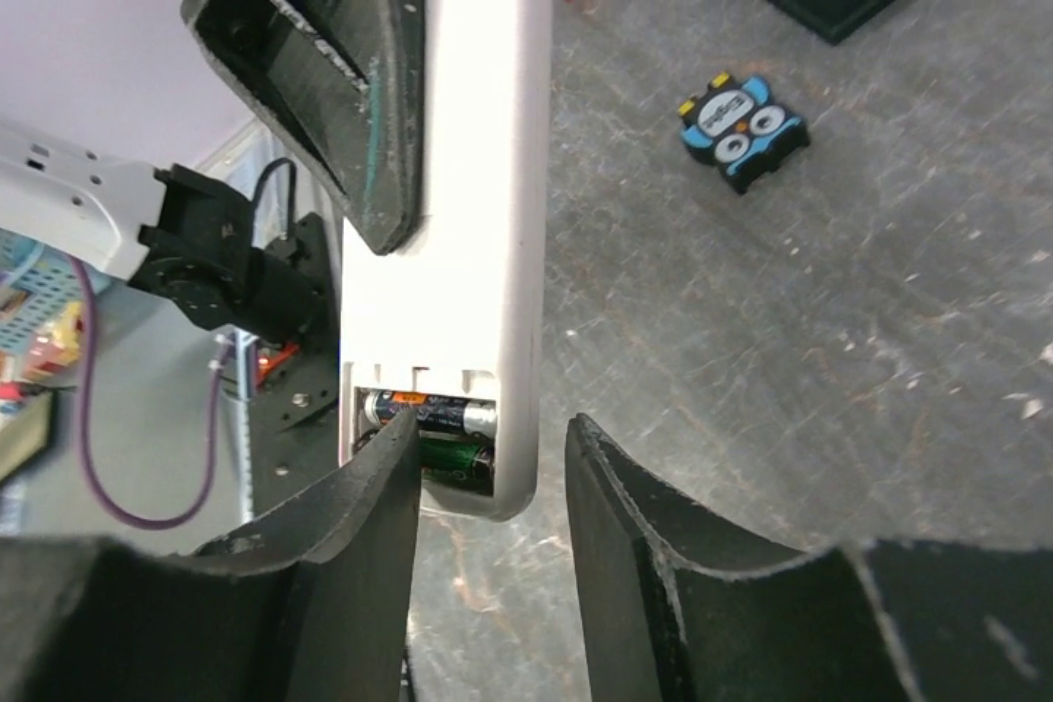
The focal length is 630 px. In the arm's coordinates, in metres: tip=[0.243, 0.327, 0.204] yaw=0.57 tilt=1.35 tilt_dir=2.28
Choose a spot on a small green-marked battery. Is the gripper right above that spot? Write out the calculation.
Small green-marked battery: at (459, 464)
Where the gripper would land: (494, 424)
Gap right in the image ≈ -0.005 m
Gap up in the image ≈ -0.011 m
Image right, in the arm's axes = (cos(yaw), sin(yaw)) = (cos(0.57), sin(0.57)) = (0.842, 0.540)
Image up, in the arm's axes = (-sin(yaw), cos(yaw)) = (-0.540, 0.842)
Move = gap right * image right + gap up * image up = -0.005 * (0.842, 0.540) + (-0.011) * (-0.540, 0.842) = (0.002, -0.012) m
New position = tip + move = (0.243, 0.327) + (0.002, -0.012) = (0.245, 0.315) m
Length of the move = sqrt(0.002^2 + (-0.012)^2) = 0.012 m
Lined up (within 0.02 m)? 0.012 < 0.02, so yes
